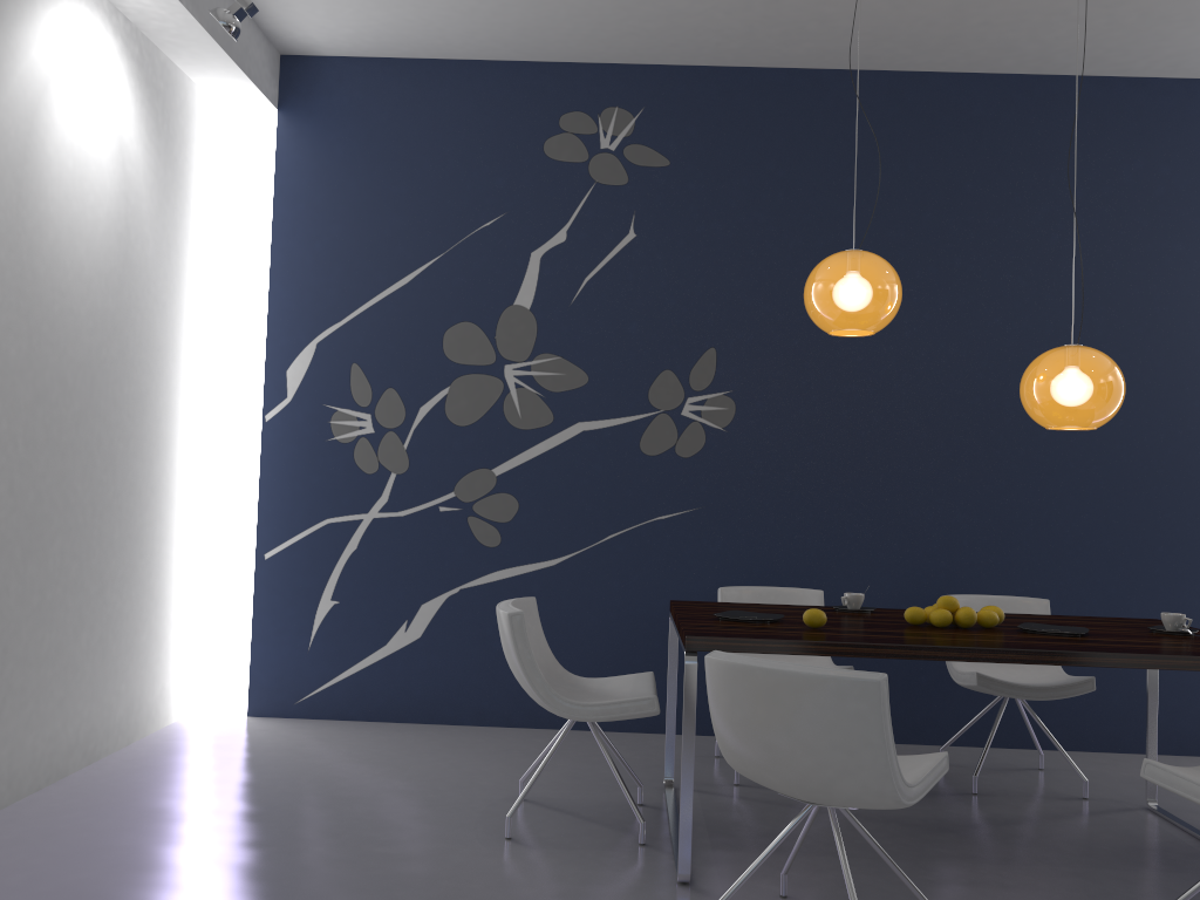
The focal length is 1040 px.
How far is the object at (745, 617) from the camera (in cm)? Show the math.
Edges: (714, 613), (780, 619)
Real size ≈ 24.1 cm
Size in pixels = √((780 − 714)² + (619 − 613)²) = 66 px
Depth = focal length × real size ÷ size in pixels = 1040 × 24.1 ÷ 66 = 379.8 cm
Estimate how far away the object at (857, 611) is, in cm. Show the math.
Edges: (832, 609), (874, 611)
Real size ≈ 16.8 cm
Size in pixels = √((874 − 832)² + (611 − 609)²) = 42 px
Depth = focal length × real size ÷ size in pixels = 1040 × 16.8 ÷ 42 = 416.0 cm
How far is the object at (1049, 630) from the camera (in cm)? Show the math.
Edges: (1018, 626), (1088, 633)
Real size ≈ 25.2 cm
Size in pixels = √((1088 − 1018)² + (633 − 626)²) = 70 px
Depth = focal length × real size ÷ size in pixels = 1040 × 25.2 ÷ 70 = 374.4 cm
